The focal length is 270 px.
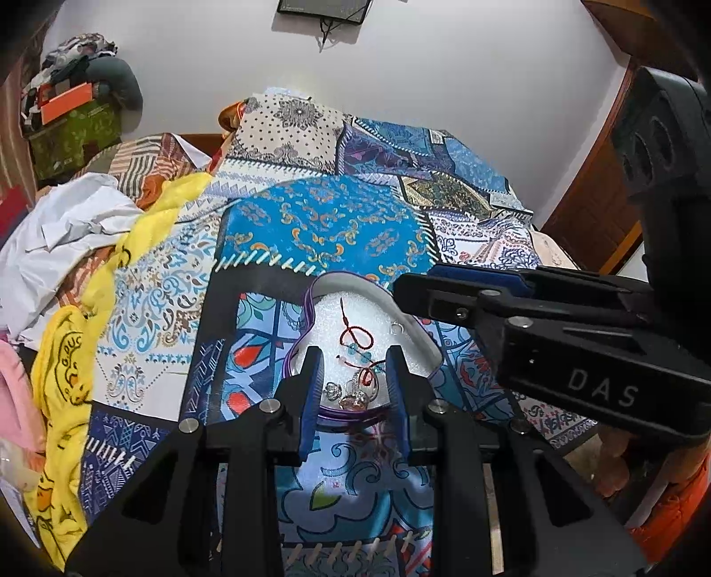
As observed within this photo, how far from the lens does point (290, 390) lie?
0.09 meters

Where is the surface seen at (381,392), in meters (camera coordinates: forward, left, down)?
(0.149, -0.014, 0.061)

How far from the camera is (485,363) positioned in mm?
180

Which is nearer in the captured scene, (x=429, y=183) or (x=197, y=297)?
(x=197, y=297)

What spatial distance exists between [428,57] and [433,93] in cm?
22.1

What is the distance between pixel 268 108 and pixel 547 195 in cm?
224.9

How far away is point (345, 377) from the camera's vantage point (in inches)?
6.00

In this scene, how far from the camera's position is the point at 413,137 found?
0.74 meters

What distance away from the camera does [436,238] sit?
0.31 meters

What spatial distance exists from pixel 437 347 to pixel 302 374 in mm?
108

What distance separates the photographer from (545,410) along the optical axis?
144mm

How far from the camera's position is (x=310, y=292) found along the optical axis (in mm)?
169

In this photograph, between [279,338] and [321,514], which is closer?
[321,514]

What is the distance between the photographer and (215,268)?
0.677 ft

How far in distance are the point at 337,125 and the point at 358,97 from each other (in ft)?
2.91

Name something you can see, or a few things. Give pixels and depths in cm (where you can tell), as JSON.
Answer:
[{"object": "yellow cloth", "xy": [67, 355]}, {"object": "heart-shaped box", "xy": [321, 281], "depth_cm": 18.4}]

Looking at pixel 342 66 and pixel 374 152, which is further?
pixel 342 66

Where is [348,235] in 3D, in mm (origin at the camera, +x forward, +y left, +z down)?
(275, 8, -53)
